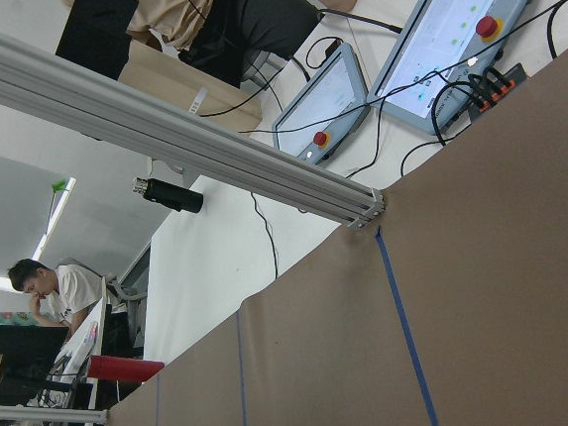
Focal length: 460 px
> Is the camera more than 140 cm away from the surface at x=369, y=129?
No
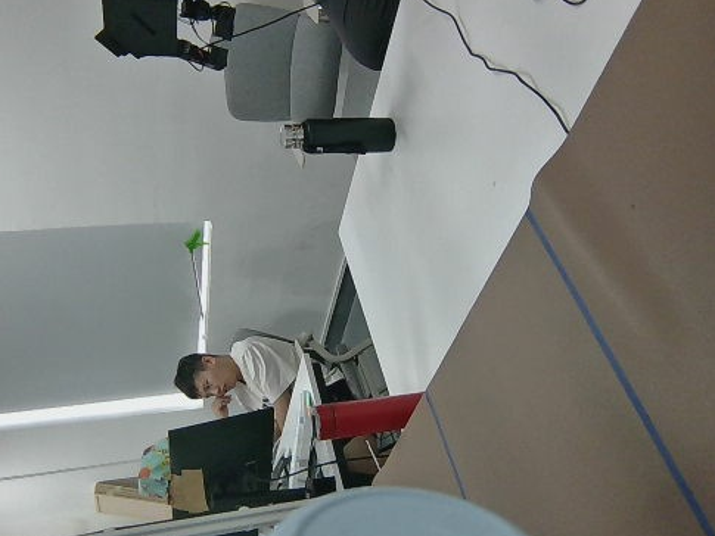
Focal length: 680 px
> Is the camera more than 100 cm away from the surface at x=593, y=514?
No
